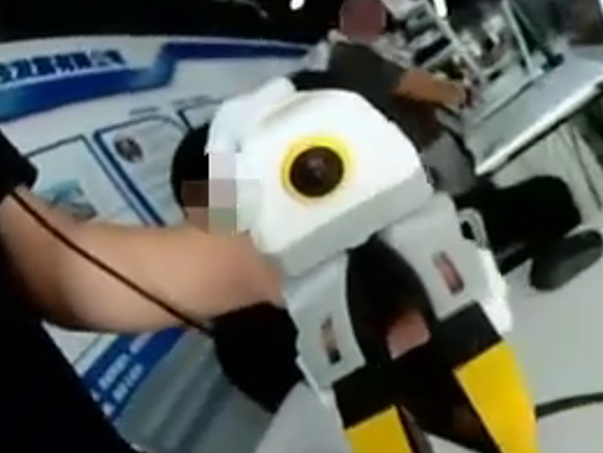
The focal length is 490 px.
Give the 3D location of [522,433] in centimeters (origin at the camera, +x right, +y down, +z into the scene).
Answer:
(7.1, 7.0, 14.2)

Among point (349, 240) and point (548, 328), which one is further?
point (548, 328)

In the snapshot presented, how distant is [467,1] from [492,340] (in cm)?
454.0

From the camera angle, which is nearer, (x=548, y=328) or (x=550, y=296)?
(x=548, y=328)

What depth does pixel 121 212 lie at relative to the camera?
1811mm

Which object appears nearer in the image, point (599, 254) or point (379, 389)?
point (379, 389)

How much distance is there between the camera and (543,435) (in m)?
0.323

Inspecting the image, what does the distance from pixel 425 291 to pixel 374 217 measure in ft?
0.124

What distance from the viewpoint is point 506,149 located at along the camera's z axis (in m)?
0.582

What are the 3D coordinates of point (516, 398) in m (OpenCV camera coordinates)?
(0.071, 0.059, 0.148)

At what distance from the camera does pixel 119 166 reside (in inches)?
75.09

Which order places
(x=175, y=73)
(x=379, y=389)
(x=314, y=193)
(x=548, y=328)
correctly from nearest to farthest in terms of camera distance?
(x=379, y=389) < (x=314, y=193) < (x=548, y=328) < (x=175, y=73)

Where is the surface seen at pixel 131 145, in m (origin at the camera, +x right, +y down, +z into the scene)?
(-0.756, -0.347, 2.018)

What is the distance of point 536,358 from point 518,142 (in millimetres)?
289

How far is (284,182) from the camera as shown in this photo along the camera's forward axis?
19.1cm

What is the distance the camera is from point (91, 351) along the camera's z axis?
1453 mm

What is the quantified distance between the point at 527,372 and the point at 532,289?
0.494 feet

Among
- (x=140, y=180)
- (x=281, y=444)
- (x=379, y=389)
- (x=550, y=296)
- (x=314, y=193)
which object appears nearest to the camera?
(x=379, y=389)

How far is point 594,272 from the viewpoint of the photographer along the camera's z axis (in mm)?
450

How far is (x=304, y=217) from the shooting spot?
19.6 cm

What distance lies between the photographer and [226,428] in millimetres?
1695

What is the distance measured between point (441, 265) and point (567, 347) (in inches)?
11.46

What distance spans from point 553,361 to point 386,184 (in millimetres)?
308
